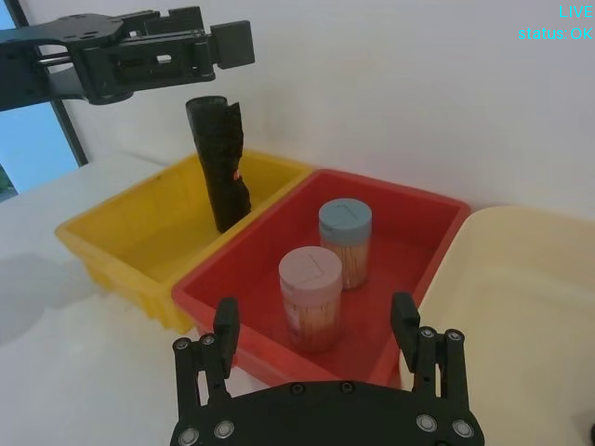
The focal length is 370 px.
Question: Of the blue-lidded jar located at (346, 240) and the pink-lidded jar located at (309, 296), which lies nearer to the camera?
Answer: The pink-lidded jar

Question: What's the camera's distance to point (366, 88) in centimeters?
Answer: Approx. 39.9 centimeters

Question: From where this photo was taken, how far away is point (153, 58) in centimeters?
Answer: Approx. 16.5 centimeters

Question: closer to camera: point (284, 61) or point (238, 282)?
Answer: Point (238, 282)

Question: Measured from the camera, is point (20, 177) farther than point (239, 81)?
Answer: Yes

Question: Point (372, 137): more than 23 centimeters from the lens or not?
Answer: Yes

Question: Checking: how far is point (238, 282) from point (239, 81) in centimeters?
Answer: Approx. 28.8 centimeters

